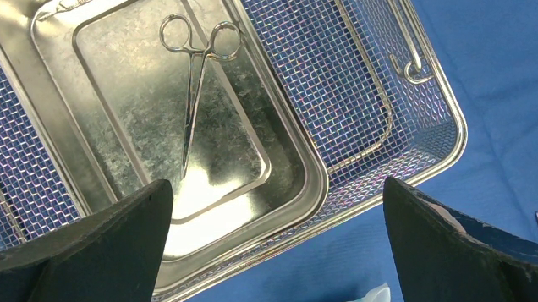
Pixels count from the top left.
At what distance from the camera does the instrument @ [206, 53] appear, in centimeters? Round it. Return JSON.
Answer: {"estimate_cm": 29}
At what distance from the camera does the blue cloth @ [522, 1] appear, in centimeters? Round it. Return JSON.
Answer: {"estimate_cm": 31}
is the gripper right of the blue cloth @ [522, 1]
Return JSON.
Answer: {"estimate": false}
Sideways distance, fingertips to the instrument @ [206, 53], in centimeters? Round it. Return JSON. Use signs: + is left.
Answer: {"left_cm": 5}
